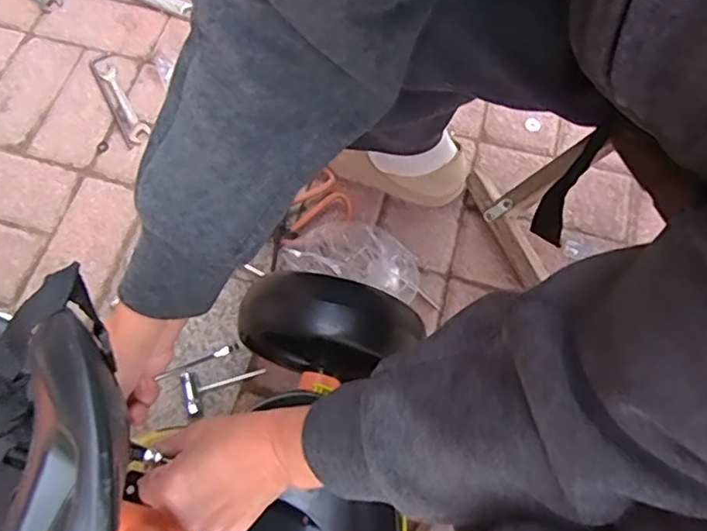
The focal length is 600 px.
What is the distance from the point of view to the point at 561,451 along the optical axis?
0.259 m

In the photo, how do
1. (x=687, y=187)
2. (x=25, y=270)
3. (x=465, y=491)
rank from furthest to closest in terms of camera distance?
(x=25, y=270)
(x=687, y=187)
(x=465, y=491)

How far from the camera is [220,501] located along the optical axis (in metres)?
0.401

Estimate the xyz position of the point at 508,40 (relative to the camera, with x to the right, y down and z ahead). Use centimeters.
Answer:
(10.1, -15.0, 39.3)

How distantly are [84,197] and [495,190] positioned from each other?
0.527 meters

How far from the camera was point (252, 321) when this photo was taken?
56.1cm

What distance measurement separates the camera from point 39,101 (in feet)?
2.659

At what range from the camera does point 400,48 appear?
1.092 ft

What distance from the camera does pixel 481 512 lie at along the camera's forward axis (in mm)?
331

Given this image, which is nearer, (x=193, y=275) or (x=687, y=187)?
(x=193, y=275)

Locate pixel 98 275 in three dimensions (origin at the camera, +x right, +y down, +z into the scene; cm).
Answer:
(-31.4, 1.1, 71.7)

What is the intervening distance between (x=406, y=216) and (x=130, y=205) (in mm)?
362

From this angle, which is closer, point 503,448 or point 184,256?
point 503,448

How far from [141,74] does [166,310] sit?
0.570 metres

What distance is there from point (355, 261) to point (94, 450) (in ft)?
1.738

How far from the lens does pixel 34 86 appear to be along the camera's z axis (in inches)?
32.17

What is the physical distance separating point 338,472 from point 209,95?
23.7 centimetres

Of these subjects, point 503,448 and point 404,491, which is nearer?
point 503,448

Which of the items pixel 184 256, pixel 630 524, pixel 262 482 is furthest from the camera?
pixel 262 482

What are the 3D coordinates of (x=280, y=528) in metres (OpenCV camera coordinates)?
(-0.064, 0.221, 0.525)

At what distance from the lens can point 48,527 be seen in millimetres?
224

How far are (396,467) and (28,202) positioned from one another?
24.86 inches

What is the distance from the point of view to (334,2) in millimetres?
282
